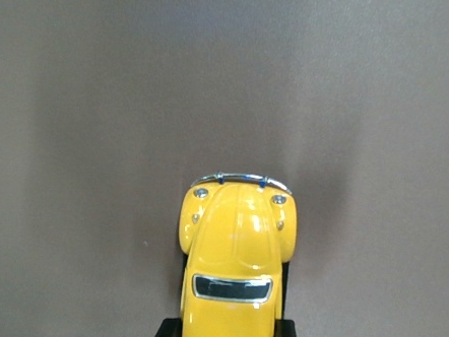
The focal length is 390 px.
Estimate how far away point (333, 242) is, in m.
0.17
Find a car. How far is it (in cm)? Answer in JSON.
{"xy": [237, 217], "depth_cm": 14.7}
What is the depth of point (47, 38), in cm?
16.2
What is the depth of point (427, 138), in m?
0.17
